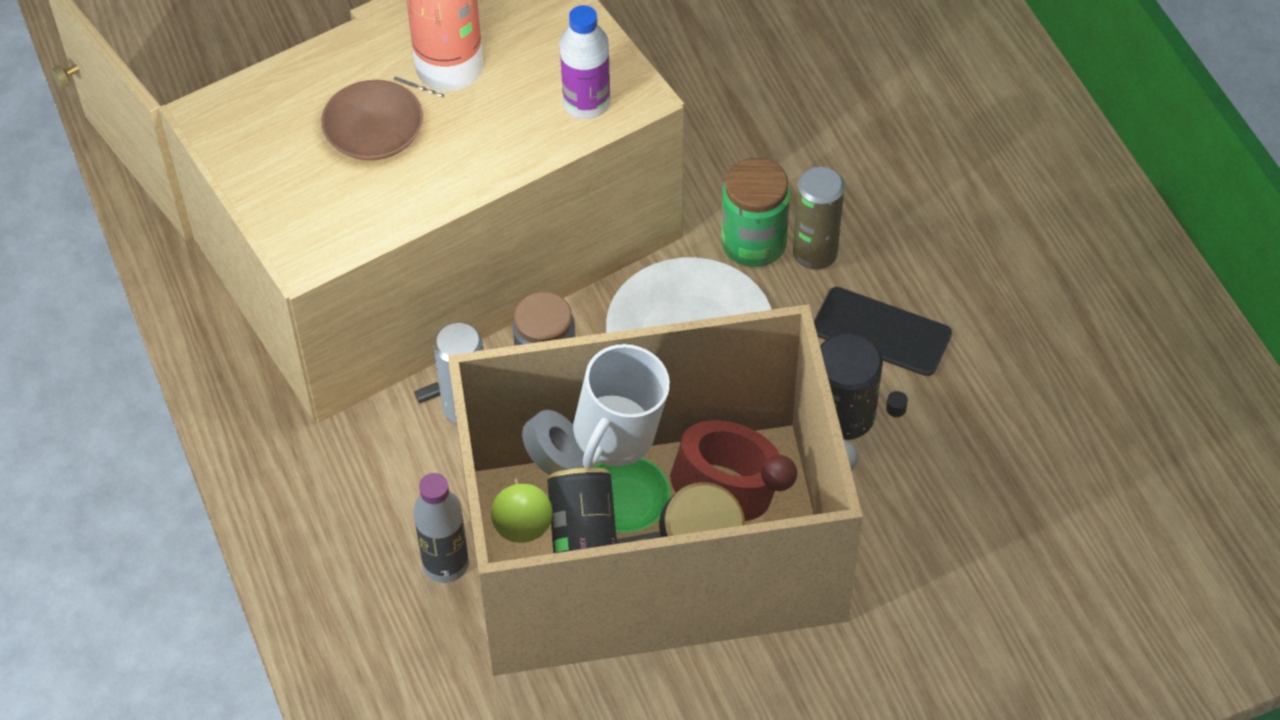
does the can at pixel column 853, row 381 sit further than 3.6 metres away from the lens nope
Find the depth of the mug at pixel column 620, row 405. ~2.47 metres
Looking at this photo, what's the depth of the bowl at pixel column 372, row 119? ~2.59 metres
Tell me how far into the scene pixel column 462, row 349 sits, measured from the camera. ~2.55 metres
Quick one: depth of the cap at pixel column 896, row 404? ~2.64 metres
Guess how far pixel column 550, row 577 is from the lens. ~2.32 metres
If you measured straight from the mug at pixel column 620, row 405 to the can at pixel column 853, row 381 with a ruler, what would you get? ~0.26 metres
